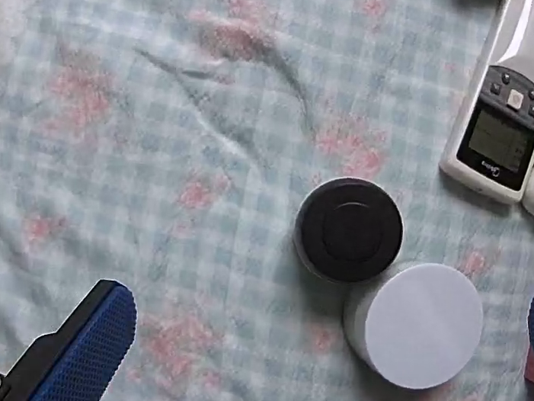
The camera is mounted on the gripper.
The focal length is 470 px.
- If you extend the line from the white remote through the black-lidded jar at (350,230) beyond the black-lidded jar at (350,230), does it keep heading left or right horizontally?
= left
- Suppose the robot picks up the white remote, then the white-lidded jar at (422,323). Which way does its hand move between the picks, right or left?
= left
- With scissors working up from the picture's bottom, which of the white-lidded jar at (422,323) or the white remote do they reach first?
= the white-lidded jar
- Going by the picture, should the black-lidded jar at (350,230) be shifted left or right to make it less off-centre?
= left
- If someone viewed this photo upside down, would the white-lidded jar at (422,323) look lower than the black-lidded jar at (350,230) to them?
= no
